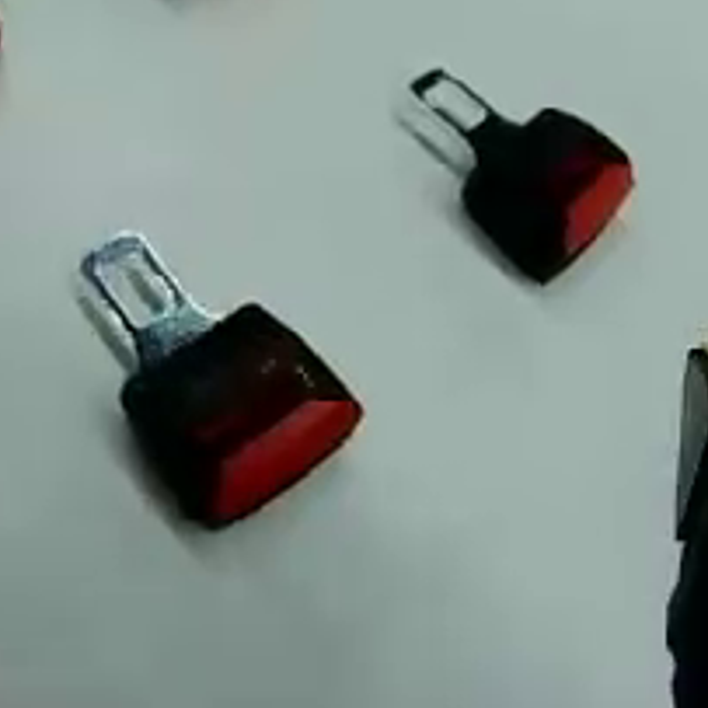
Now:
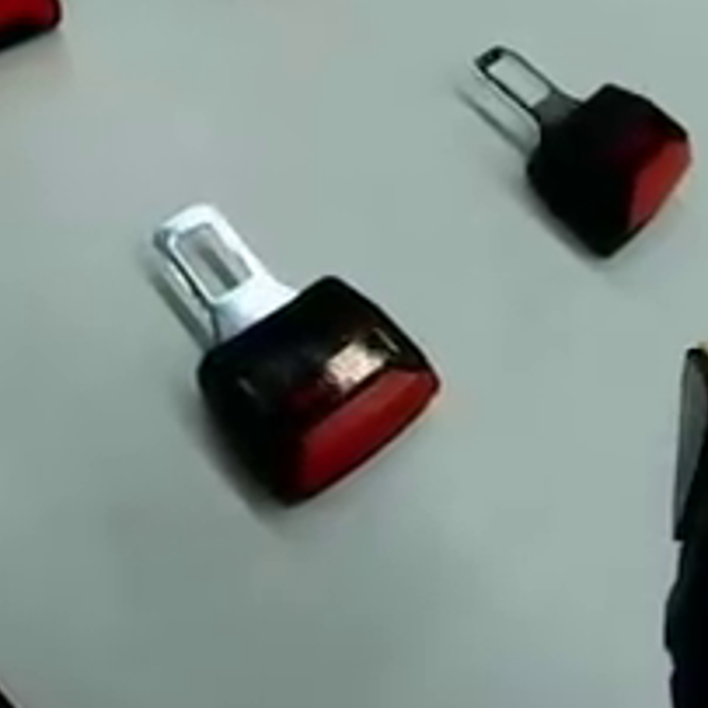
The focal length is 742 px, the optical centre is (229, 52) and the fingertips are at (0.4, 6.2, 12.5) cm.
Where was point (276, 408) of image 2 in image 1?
[197, 434]
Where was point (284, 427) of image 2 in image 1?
[205, 453]
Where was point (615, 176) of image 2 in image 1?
[550, 202]
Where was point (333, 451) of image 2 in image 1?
[254, 478]
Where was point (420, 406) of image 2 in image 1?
[343, 433]
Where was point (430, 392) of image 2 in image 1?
[353, 420]
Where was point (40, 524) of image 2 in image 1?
out of view
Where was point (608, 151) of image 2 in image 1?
[545, 177]
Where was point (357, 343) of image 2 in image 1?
[277, 371]
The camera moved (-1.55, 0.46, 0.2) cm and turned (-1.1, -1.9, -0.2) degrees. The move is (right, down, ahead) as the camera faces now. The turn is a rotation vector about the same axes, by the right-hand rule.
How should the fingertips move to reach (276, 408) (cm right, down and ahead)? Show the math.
Match in image 1: (197, 434)
Lens distortion: too large to triangulate
Depth by eye ≈ 17.3 cm
Right of the camera ≈ 1.2 cm
Down from the camera ≈ 9.0 cm
From the fingertips = (right, down, depth) − fingertips = (1.2, 9.0, 17.3) − (0.4, 6.2, 12.5) = (0.8, 2.8, 4.8) cm
Between the fingers? no
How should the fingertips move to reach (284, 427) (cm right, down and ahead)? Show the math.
Match in image 1: (205, 453)
Lens distortion: too large to triangulate
Depth by eye ≈ 17.0 cm
Right of the camera ≈ 1.4 cm
Down from the camera ≈ 9.5 cm
From the fingertips = (right, down, depth) − fingertips = (1.4, 9.5, 17.0) − (0.4, 6.2, 12.5) = (1.0, 3.3, 4.5) cm
Between the fingers? no
